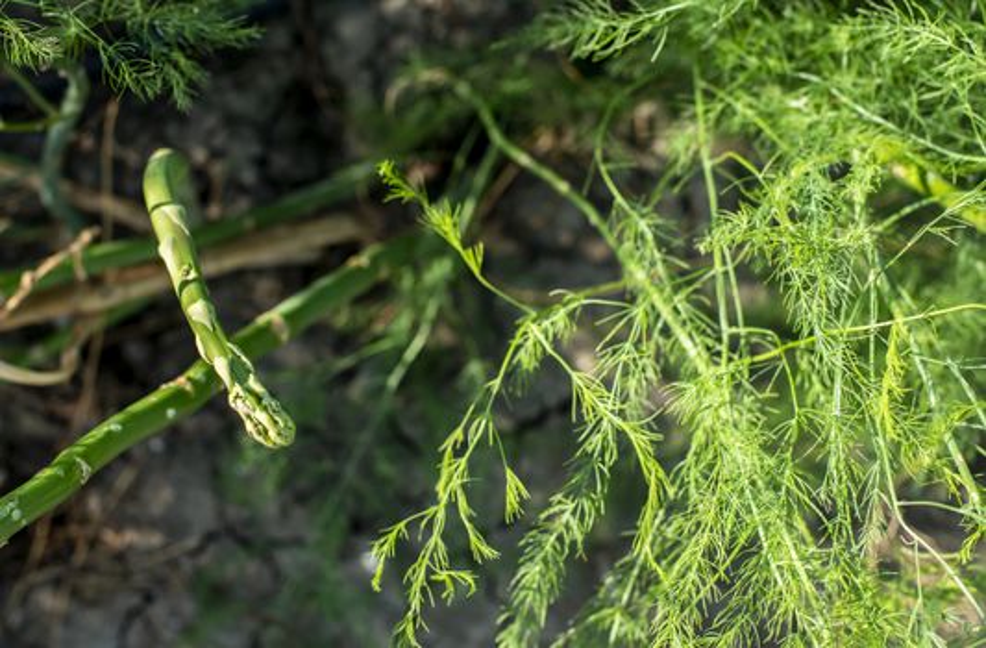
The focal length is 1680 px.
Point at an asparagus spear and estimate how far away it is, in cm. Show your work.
Location: (200, 304)
Edge pixels: (148, 163), (267, 445)
Size in the image = sqrt((267 - 148)**2 + (445 - 163)**2) = 306 px
True size ~ 11.0 cm
Distance = focal length * true size / size in the image = 1680 * 11.0 / 306 = 60.4 cm
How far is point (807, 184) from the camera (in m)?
0.642
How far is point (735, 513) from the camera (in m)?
0.635
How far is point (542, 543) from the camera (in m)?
0.678
